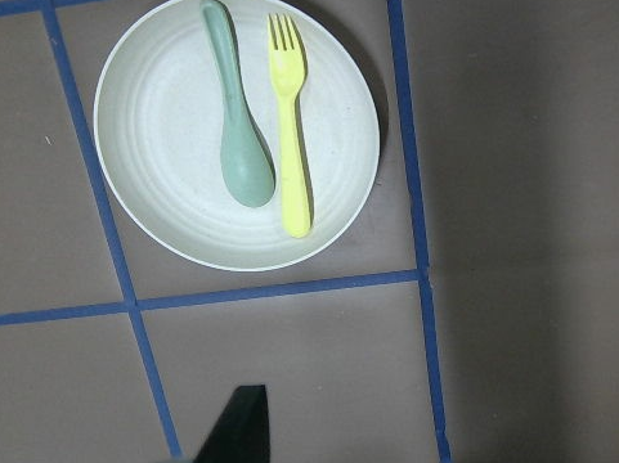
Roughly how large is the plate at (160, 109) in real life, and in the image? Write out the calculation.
Real span ≈ 20.4 cm
Edge pixels: (131, 26), (339, 234)
Span in the image = √((339 − 131)² + (234 − 26)²) = 294 px
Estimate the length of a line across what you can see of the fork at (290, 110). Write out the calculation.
Real span ≈ 16.1 cm
Edge pixels: (283, 15), (301, 237)
Span in the image = √((301 − 283)² + (237 − 15)²) = 223 px
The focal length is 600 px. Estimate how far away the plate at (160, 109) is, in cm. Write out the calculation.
Distance from the camera = focal length × real span ÷ span in the image = 600 × 20.4 ÷ 294 = 41.6 cm
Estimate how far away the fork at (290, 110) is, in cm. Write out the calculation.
Distance from the camera = focal length × real span ÷ span in the image = 600 × 16.1 ÷ 223 = 43.3 cm
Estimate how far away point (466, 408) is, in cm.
51.7
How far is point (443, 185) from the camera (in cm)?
45.5
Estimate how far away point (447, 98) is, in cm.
43.3
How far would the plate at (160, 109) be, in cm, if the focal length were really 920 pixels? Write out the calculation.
Distance from the camera = focal length × real span ÷ span in the image = 920 × 20.4 ÷ 294 = 63.8 cm
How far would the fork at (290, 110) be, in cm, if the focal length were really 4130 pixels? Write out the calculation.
Distance from the camera = focal length × real span ÷ span in the image = 4130 × 16.1 ÷ 223 = 298.2 cm
